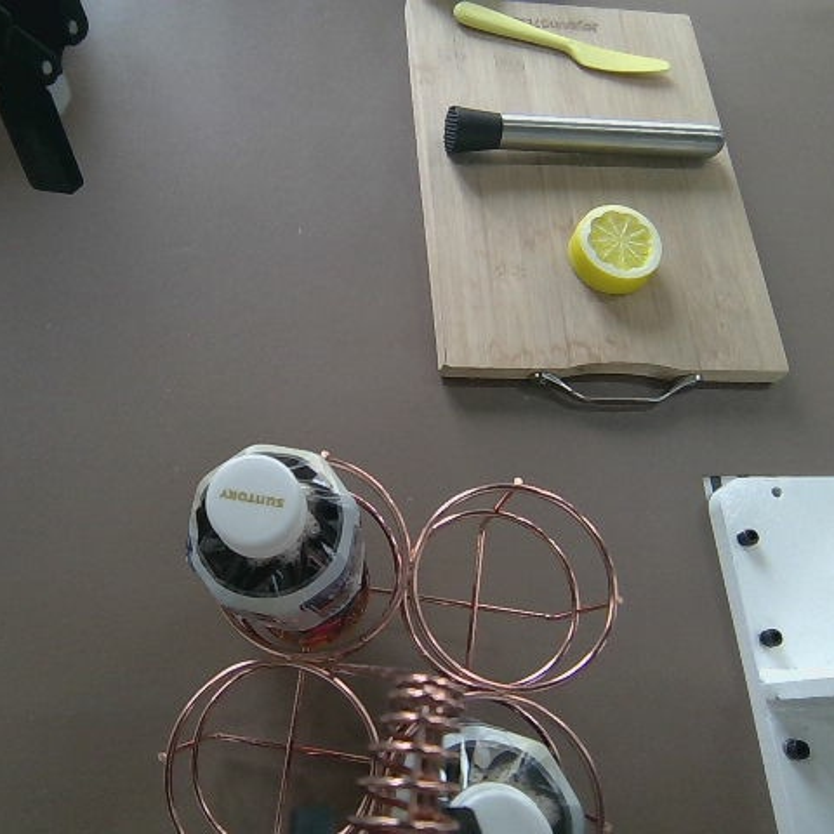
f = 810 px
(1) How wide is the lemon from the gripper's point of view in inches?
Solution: Best guess: 2.3 inches.
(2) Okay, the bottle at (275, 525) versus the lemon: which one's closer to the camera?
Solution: The bottle sits closer.
